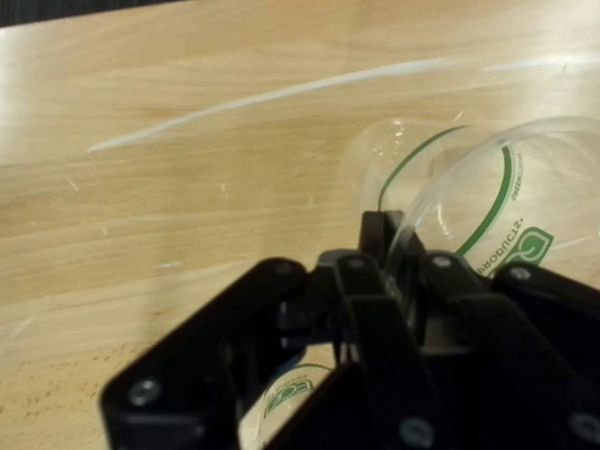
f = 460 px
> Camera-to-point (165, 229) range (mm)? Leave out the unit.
291
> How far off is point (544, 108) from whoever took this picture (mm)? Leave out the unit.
289
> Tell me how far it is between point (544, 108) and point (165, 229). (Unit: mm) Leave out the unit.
252
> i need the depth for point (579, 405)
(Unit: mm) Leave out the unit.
72
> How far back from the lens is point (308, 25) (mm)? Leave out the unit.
273
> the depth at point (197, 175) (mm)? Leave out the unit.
286
